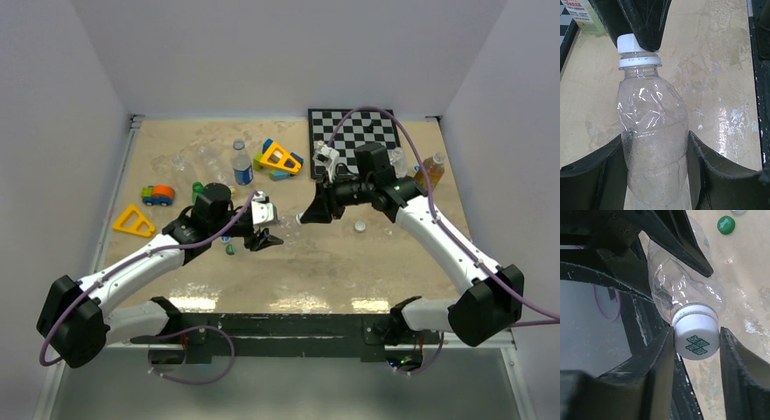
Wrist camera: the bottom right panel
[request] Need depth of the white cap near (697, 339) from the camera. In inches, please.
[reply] I'd say 5.5 inches.
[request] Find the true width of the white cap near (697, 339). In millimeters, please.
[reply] roughly 27 millimeters
